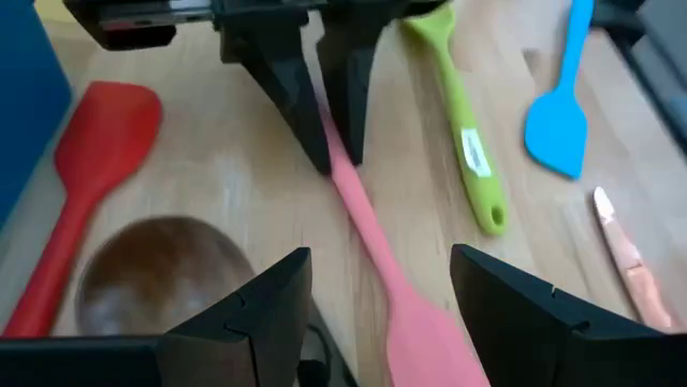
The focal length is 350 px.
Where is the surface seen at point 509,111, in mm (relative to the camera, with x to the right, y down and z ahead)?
(104, -55, 221)

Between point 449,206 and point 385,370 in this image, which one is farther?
point 449,206

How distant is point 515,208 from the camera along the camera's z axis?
185mm

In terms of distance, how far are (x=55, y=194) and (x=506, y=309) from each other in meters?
0.180

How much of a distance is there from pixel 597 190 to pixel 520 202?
5.1cm

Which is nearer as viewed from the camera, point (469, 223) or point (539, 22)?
point (469, 223)

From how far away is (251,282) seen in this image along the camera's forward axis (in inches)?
3.15

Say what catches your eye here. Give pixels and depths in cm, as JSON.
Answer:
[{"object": "red spatula", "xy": [92, 176], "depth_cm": 15.4}]

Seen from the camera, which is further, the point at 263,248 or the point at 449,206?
the point at 449,206

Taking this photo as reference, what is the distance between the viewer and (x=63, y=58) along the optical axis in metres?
0.185

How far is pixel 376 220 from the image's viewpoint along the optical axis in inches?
6.50

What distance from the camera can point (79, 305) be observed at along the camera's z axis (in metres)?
0.117

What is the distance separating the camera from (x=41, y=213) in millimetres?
145

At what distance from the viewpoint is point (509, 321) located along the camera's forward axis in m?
0.074

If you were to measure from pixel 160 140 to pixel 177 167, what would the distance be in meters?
0.019

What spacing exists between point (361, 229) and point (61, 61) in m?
0.183

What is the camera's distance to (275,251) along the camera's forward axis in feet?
0.505

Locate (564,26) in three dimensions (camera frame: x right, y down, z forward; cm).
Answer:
(17.7, -13.9, 27.9)
